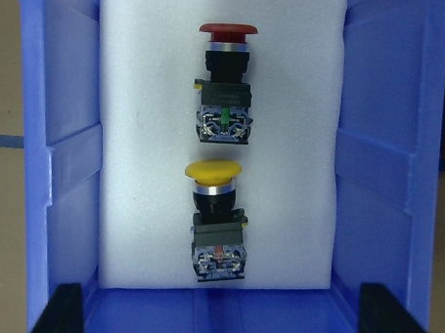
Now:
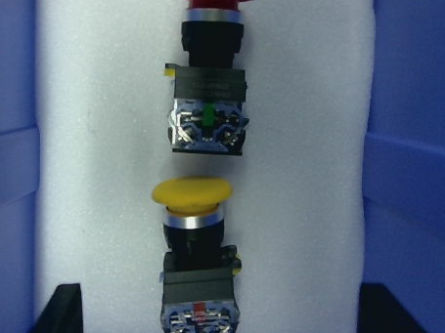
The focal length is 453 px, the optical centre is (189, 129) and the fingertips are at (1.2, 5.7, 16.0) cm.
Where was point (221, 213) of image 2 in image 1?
[233, 185]
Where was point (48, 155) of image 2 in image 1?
[109, 144]
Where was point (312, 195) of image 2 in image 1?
[298, 173]
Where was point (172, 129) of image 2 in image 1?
[199, 126]
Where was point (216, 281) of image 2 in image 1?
[231, 232]
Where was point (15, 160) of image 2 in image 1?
[91, 147]
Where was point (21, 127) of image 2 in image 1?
[93, 124]
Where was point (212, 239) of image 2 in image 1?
[227, 203]
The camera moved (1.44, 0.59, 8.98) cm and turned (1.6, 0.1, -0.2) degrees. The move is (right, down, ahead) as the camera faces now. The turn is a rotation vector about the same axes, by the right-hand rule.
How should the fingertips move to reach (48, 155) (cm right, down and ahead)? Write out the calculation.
In image 1: (109, 144)
Lens distortion: small
Without the rotation = (109, 144) rotated by (-1.6, -0.1, 0.2) degrees = (108, 156)
Disparity in x = 108 - 48 = 60 px
Pixels from centre = 108 - 189 = -81 px
Depth = (focal length · move right - pixels from centre · move ahead) / disparity = (453 · 1.44 - (-81) · 8.98) / 60 = (652.32 - (-727.38)) / 60 = 1379.7 / 60 = 23.0 cm
Right of the camera = (x - centre x) · depth / focal length = (48 - 189) · 23.0 / 453 = -7.2 cm
Down from the camera = (y - centre y) · depth / focal length = (155 - 129) · 23.0 / 453 = 1.3 cm
Offset = (right, down, depth) - fingertips = (-7.2, 1.3, 23.0) - (1.2, 5.7, 16.0) = (-8.4, -4.4, 7.0) cm
Would the fingertips close on that exact spot? no
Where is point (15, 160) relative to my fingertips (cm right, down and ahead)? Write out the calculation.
In image 1: (91, 147)
Lens distortion: small
Without the rotation = (91, 147) rotated by (-1.6, -0.1, 0.2) degrees = (90, 159)
Disparity in x = 90 - 15 = 75 px
Pixels from centre = 90 - 189 = -99 px
Depth = (focal length · move right - pixels from centre · move ahead) / disparity = (453 · 1.44 - (-99) · 8.98) / 75 = (652.32 - (-889.02)) / 75 = 1541.34 / 75 = 20.6 cm
Right of the camera = (x - centre x) · depth / focal length = (15 - 189) · 20.6 / 453 = -7.9 cm
Down from the camera = (y - centre y) · depth / focal length = (160 - 129) · 20.6 / 453 = 1.4 cm
Offset = (right, down, depth) - fingertips = (-7.9, 1.4, 20.6) - (1.2, 5.7, 16.0) = (-9.1, -4.3, 4.6) cm
Would the fingertips close on that exact spot? no
